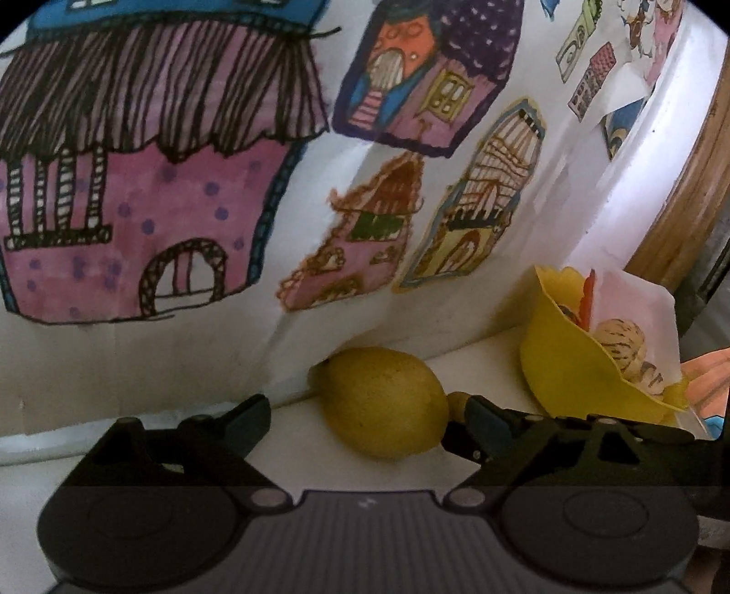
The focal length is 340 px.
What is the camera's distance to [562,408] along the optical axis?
0.250 meters

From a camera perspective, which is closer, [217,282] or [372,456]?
[217,282]

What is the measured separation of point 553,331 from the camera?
0.247 m

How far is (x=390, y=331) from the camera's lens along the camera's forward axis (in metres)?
0.178

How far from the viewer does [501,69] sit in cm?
8.0

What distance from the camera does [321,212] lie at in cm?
8.4

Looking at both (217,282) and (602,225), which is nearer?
(217,282)

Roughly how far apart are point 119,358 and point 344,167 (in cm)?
8.0

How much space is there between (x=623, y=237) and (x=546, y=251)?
0.529 ft

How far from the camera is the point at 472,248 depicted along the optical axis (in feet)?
0.540

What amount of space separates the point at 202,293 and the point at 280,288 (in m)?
0.023

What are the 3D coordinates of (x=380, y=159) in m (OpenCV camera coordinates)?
(0.003, -0.041, 0.082)

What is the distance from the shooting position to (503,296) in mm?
287

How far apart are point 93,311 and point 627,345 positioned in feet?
0.965

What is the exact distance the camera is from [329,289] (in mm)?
110

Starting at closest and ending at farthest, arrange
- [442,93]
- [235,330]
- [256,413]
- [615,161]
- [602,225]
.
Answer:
[442,93] < [235,330] < [256,413] < [615,161] < [602,225]

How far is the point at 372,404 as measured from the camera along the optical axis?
149mm

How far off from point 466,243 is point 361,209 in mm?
81

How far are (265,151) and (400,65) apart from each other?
3.7 centimetres

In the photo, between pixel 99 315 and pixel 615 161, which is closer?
pixel 99 315

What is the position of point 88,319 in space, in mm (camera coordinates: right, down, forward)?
(-70, 1, 64)

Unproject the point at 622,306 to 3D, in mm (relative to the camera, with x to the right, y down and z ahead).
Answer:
(217, -9, 228)

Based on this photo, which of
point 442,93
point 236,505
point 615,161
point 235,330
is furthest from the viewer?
point 615,161
